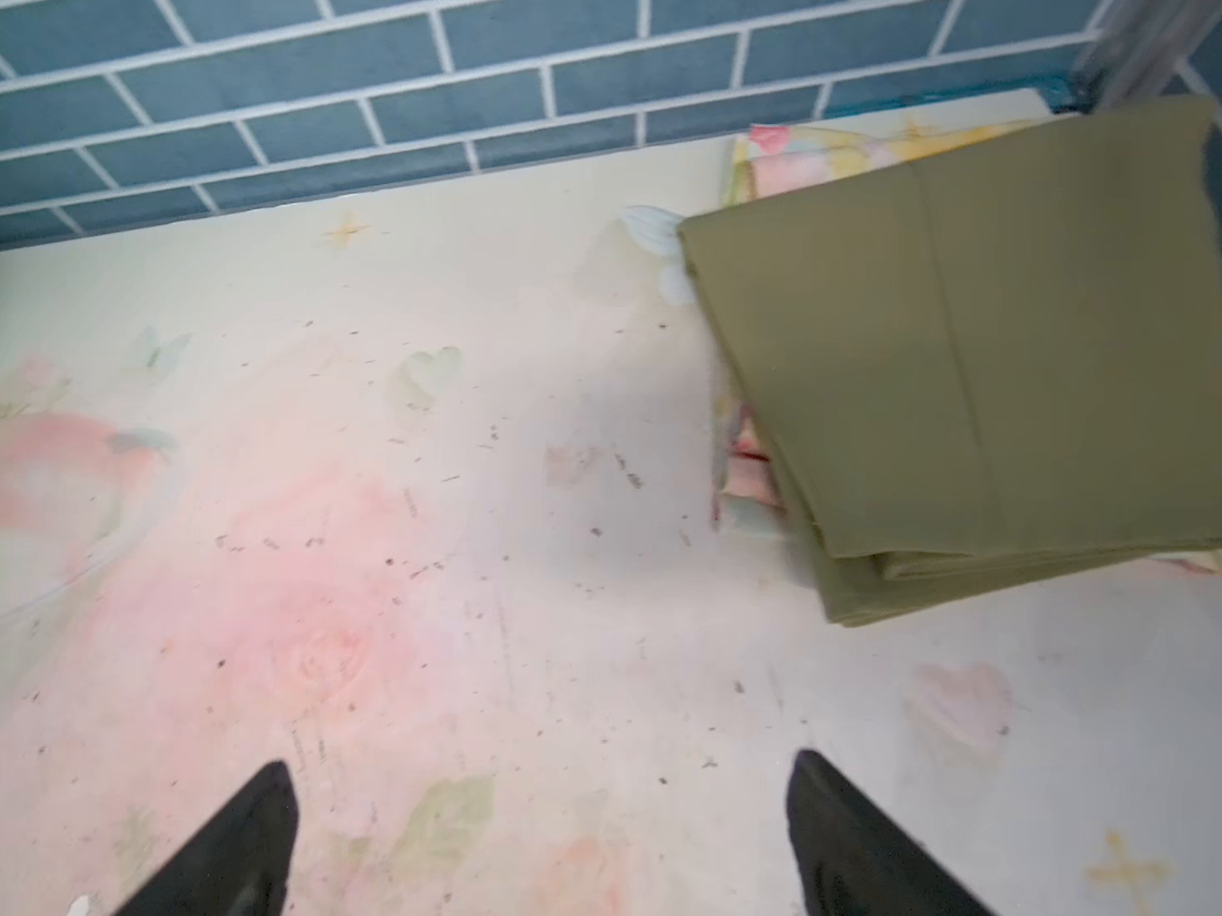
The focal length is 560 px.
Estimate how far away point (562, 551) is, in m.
0.283
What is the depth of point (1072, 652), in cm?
23.5
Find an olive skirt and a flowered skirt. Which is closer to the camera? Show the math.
Olive skirt: at (1016, 355), depth ≈ 23.9 cm
Flowered skirt: at (808, 158), depth ≈ 30.7 cm
Depths: 23.9 < 30.7
Answer: olive skirt
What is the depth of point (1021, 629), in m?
0.241
